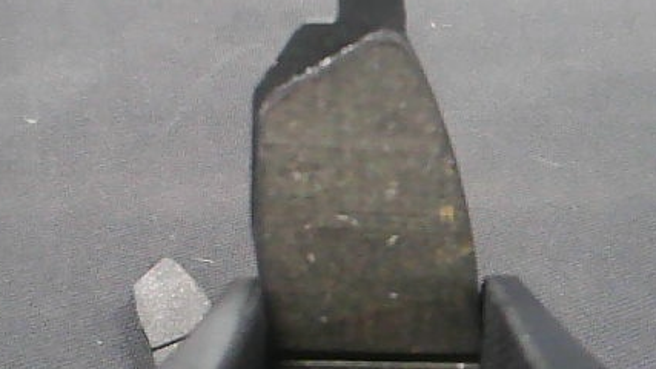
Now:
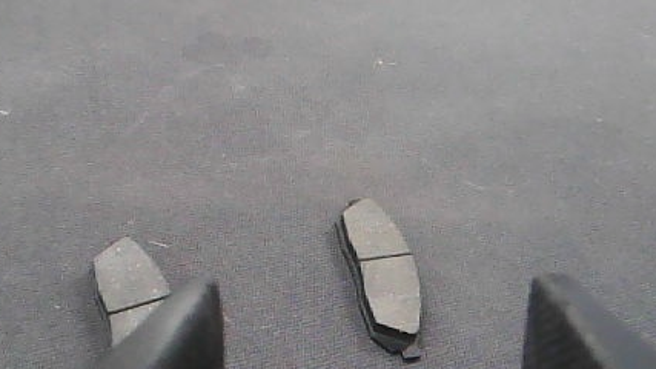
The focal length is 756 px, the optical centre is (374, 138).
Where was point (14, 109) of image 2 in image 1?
[42, 117]
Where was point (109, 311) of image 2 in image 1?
[153, 346]
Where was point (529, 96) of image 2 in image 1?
[604, 49]
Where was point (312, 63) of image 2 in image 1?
hidden
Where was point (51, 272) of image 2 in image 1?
[90, 302]
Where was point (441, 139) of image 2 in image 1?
[507, 110]
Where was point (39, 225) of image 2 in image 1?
[75, 248]
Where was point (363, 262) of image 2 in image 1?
hidden
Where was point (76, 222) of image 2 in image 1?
[113, 241]
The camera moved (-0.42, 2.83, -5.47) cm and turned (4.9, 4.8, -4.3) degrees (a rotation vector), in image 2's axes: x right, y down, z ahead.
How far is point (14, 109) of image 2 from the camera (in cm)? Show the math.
Same point in image 1: (42, 117)
Lens distortion: small
Corrected for the turn = (42, 117) rotated by (-4.9, -4.8, 4.3) degrees = (-36, 154)
Parallax in x = -36 - 14 = -50 px
Pixels from centre = -36 - 374 = -410 px
Depth = (focal length * move right - pixels from centre * move ahead) / parallax = (756 * (-0.42) - (-410) * (-5.47)) / (-50) = (-317.52 - 2242.7) / (-50) = -2560.22 / (-50) = 51.2 cm
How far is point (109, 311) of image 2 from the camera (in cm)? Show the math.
Same point in image 1: (153, 346)
Lens distortion: small
Corrected for the turn = (153, 346) rotated by (-4.9, -4.8, 4.3) degrees = (57, 404)
Parallax in y = 404 - 311 = 93 px
Pixels from centre = 404 - 138 = 266 px
Depth = (focal length * move down - pixels from centre * move ahead) / parallax = (756 * 2.83 - 266 * (-5.47)) / 93 = (2139.48 - (-1455.02)) / 93 = 3594.5 / 93 = 38.7 cm
